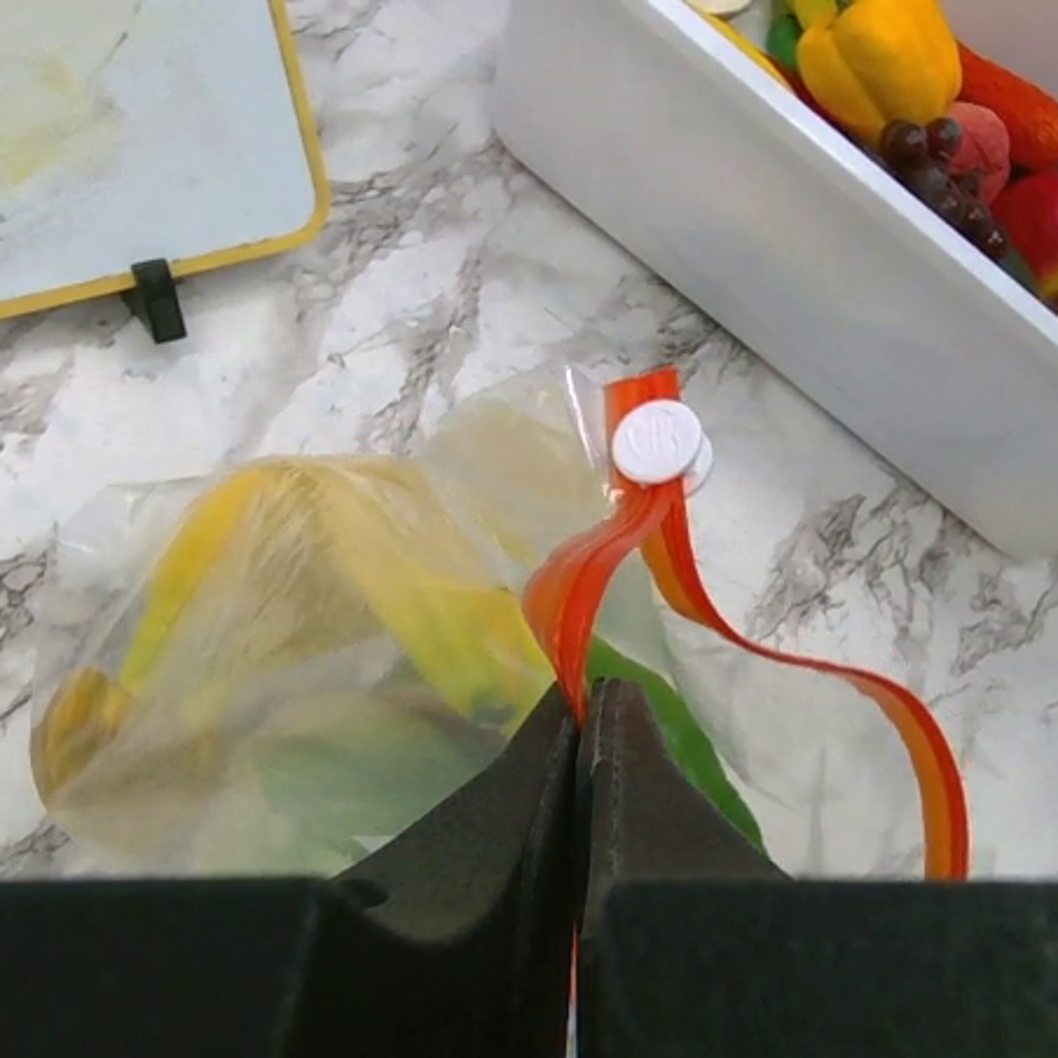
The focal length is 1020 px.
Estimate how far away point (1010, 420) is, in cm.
44.8
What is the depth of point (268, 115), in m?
0.398
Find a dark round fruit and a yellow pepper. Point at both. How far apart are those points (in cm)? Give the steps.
Dark round fruit: at (902, 141), depth ≈ 49.4 cm
Yellow pepper: at (874, 47), depth ≈ 52.1 cm
Gap in the image plane ≈ 6.1 cm
Depth gap = 52.1 − 49.4 = 2.7 cm
Distance = √(gap in the image plane² + depth gap²) = √(6.1² + 2.7²) = 6.7 cm
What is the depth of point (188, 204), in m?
0.392
